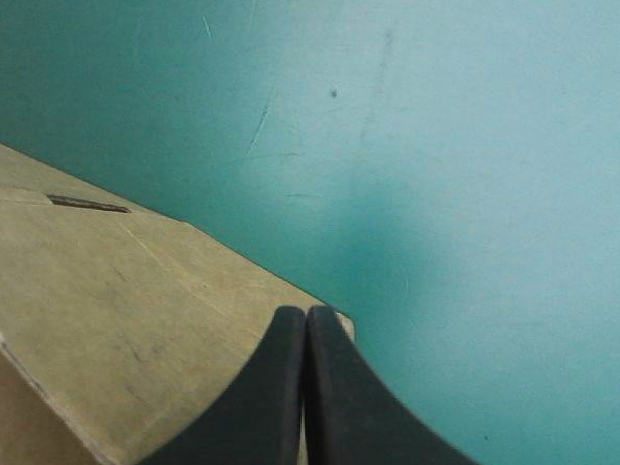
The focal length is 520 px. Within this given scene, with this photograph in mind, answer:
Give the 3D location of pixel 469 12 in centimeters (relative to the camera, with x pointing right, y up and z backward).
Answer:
(7.7, 10.7, -25.0)

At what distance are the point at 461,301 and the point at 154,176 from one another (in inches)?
6.71

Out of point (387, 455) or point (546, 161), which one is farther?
point (546, 161)

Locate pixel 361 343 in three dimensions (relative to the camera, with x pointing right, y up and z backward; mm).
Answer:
(26, -57, -269)

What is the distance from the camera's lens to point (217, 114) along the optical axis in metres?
0.267

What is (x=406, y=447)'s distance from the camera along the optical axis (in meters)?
0.069

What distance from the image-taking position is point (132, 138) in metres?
0.274

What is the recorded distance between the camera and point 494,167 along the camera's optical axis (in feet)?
0.835

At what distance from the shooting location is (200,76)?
0.267 m

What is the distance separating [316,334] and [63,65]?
24.4 centimetres

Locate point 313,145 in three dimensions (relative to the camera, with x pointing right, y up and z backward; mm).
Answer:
(2, 45, -263)

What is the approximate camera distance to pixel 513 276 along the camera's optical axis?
0.845ft

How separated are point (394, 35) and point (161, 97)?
125mm

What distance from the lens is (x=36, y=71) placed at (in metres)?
0.277

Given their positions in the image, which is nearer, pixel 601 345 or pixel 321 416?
pixel 321 416

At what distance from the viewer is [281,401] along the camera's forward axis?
81mm

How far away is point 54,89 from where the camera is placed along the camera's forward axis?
0.907 feet

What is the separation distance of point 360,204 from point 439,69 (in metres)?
0.076

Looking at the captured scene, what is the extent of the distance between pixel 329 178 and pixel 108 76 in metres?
0.131

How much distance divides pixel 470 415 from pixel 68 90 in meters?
0.268

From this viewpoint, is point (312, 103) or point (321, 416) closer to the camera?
point (321, 416)
